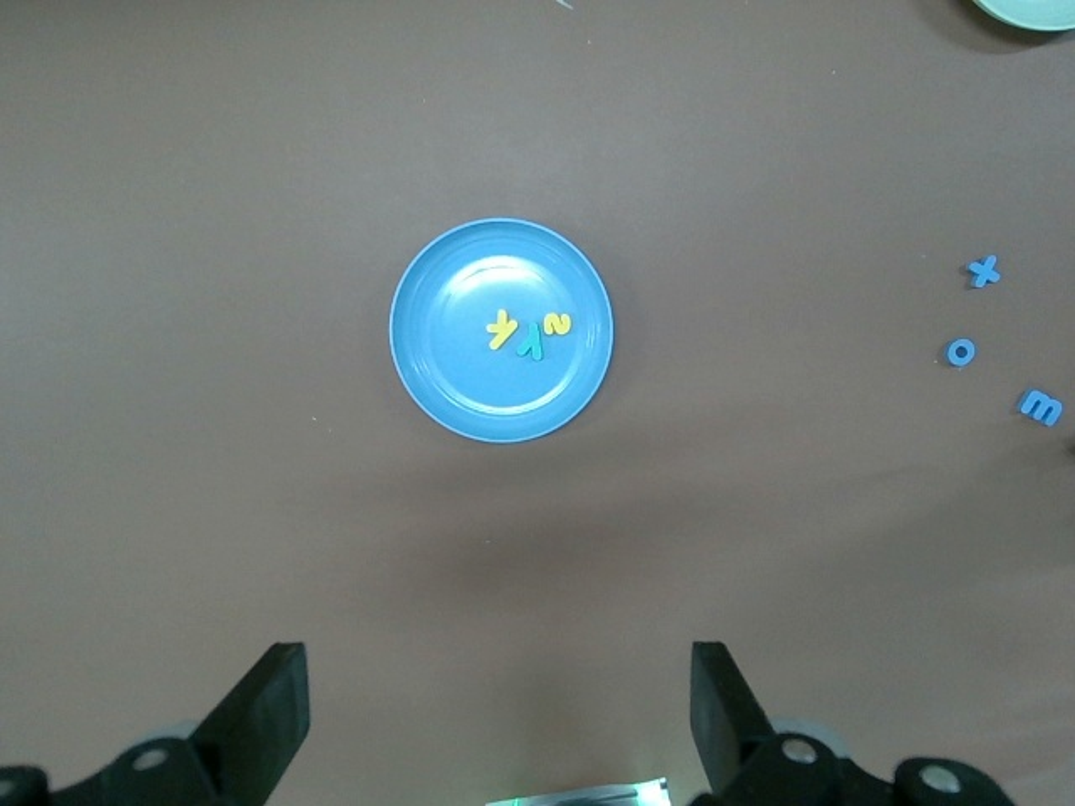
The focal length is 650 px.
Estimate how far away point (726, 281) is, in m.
0.59
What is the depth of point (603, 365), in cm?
58.5
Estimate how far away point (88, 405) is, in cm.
61.0
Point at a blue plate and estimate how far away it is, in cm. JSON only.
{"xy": [501, 311], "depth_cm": 59.1}
